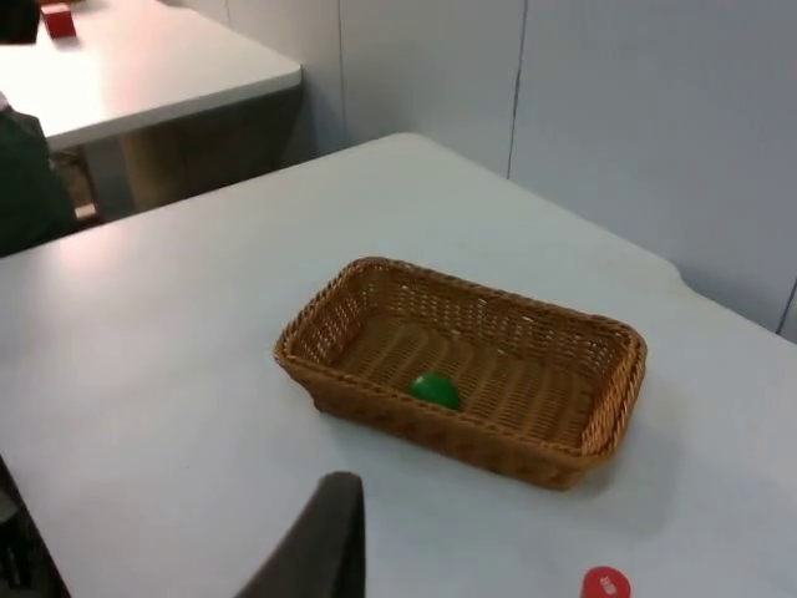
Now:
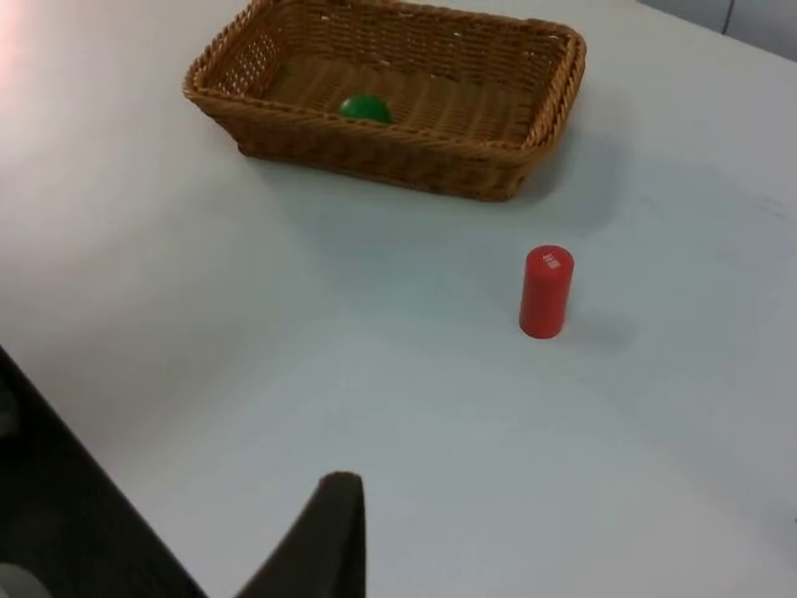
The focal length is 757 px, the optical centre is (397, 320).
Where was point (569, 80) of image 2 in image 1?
[630, 383]
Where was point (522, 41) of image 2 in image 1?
[585, 333]
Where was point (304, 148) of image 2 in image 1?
[375, 416]
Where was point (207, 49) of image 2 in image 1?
[299, 314]
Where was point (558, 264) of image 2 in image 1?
[614, 590]
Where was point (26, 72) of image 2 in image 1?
[132, 302]
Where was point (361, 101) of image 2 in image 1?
[433, 379]
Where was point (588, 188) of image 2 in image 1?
[644, 487]
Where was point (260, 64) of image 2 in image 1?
[343, 324]
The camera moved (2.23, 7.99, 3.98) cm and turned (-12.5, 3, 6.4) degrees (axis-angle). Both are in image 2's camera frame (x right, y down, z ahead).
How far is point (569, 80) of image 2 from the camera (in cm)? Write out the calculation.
Same point in image 1: (630, 383)
Lens distortion: small
Without the rotation = (630, 383) rotated by (12.5, -3, -6.4) degrees = (585, 193)
Shift in y = 193 - 80 = 113 px
Pixels from centre = 193 - 320 = -127 px
Depth = (focal length · move down - pixels from centre · move ahead) / shift = (757 · 7.99 - (-127) · 3.98) / 113 = (6048.43 - (-505.46)) / 113 = 6553.89 / 113 = 58.0 cm
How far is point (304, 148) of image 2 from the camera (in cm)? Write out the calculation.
Same point in image 1: (375, 416)
Lens distortion: small
Without the rotation = (375, 416) rotated by (12.5, -3, -6.4) degrees = (337, 255)
Shift in y = 255 - 148 = 107 px
Pixels from centre = 255 - 320 = -65 px
Depth = (focal length · move down - pixels from centre · move ahead) / shift = (757 · 7.99 - (-65) · 3.98) / 107 = (6048.43 - (-258.7)) / 107 = 6307.13 / 107 = 58.9 cm
